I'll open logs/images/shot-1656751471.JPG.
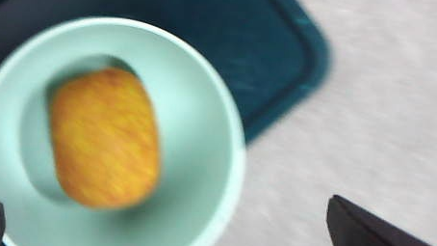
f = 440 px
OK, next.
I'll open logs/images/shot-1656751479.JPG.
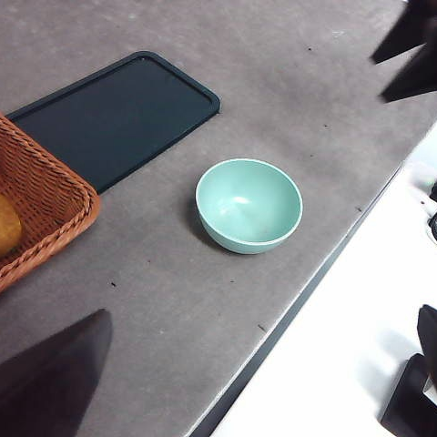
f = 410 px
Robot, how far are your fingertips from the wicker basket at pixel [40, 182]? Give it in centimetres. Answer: 39.2 cm
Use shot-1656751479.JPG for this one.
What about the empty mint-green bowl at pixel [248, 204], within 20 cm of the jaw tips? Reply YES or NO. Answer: NO
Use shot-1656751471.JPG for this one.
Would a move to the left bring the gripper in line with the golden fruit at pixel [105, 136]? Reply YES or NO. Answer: YES
